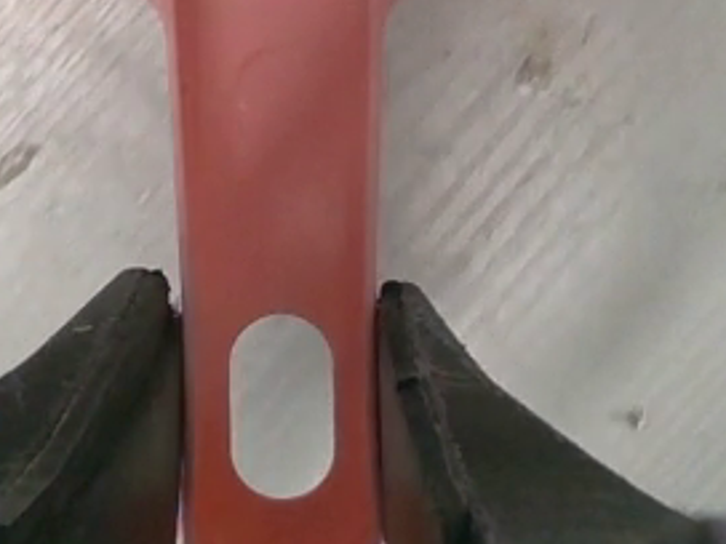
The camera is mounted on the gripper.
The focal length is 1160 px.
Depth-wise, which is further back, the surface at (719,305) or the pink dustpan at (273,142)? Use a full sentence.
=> Between the surface at (719,305) and the pink dustpan at (273,142), the one lying at greater depth is the surface at (719,305).
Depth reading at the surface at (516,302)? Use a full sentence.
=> From the lens, the surface at (516,302) is about 0.219 m away.
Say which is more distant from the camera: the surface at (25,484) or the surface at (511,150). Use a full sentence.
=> Between the surface at (25,484) and the surface at (511,150), the one lying at greater depth is the surface at (511,150).
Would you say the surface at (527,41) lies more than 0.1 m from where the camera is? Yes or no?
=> yes
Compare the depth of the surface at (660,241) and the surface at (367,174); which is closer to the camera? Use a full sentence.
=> Between the surface at (660,241) and the surface at (367,174), the lens is nearest to the surface at (367,174).
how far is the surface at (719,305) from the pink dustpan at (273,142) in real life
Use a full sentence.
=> In the real scene, the pink dustpan at (273,142) and the surface at (719,305) are separated by 0.120 m, point to point.
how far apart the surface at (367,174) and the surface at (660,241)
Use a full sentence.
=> In the real scene, the surface at (367,174) and the surface at (660,241) are separated by 0.100 m, point to point.
